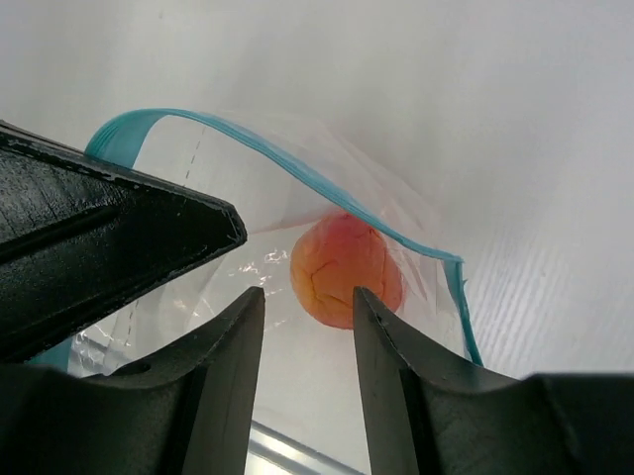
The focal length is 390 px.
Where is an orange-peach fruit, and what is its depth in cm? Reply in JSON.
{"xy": [340, 256], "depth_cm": 21.4}
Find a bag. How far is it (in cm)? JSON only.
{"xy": [318, 190], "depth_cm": 28.2}
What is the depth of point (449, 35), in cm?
26.0
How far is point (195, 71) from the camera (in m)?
0.301
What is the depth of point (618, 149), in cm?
24.0
